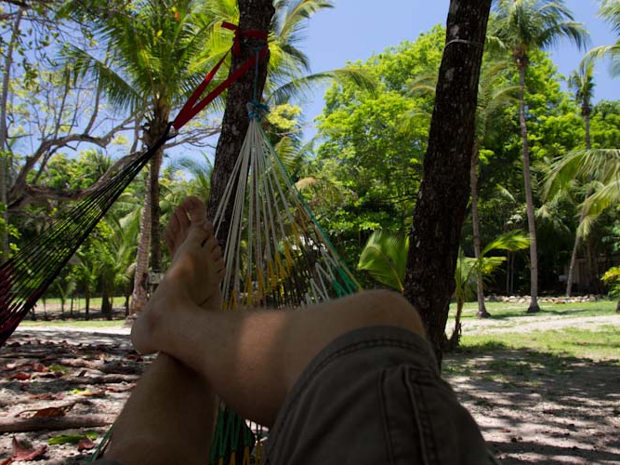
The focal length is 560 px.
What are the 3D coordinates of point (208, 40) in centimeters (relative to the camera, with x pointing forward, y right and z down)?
(757, -136, -258)

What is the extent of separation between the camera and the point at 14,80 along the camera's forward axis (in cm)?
898

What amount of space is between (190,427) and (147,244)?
298 inches

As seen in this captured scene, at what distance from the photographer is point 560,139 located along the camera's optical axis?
1652 cm

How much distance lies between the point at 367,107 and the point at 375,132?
0.62 m

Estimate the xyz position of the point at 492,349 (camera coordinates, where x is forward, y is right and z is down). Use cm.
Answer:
(569, 186, 119)

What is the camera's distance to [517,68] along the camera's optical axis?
11941 mm

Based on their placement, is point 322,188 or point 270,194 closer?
point 270,194

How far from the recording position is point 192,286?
1.20m

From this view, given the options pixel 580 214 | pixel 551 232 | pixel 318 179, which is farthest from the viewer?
pixel 551 232

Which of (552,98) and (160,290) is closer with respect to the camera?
(160,290)

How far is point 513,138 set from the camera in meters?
16.1

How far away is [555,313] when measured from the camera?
34.3ft

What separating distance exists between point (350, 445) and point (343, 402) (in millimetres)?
41

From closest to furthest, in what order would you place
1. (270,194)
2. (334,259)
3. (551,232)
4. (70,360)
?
(334,259), (270,194), (70,360), (551,232)

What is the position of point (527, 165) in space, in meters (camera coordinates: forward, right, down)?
(11.49, 4.49, -1.39)

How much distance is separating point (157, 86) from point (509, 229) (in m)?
13.0

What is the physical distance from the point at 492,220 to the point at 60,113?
12639 millimetres

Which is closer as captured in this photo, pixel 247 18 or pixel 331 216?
pixel 247 18

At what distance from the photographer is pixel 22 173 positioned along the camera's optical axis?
7.86m

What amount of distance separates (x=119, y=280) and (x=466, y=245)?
399 inches

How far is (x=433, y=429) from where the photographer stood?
491 mm

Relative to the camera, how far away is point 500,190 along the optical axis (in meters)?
15.9
